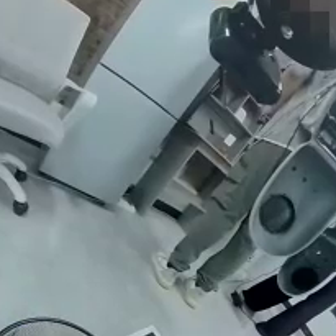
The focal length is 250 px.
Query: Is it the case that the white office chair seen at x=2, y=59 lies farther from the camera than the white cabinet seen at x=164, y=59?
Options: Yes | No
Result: No
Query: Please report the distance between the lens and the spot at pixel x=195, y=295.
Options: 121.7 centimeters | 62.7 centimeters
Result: 121.7 centimeters
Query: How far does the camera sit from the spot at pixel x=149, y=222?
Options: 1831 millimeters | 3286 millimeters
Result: 1831 millimeters
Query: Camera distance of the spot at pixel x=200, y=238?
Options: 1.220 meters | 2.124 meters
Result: 1.220 meters
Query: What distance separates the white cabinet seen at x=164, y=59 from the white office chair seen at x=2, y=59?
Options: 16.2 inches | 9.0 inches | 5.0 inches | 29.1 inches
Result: 29.1 inches
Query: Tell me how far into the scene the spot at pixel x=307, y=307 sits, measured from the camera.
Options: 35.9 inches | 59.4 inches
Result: 59.4 inches
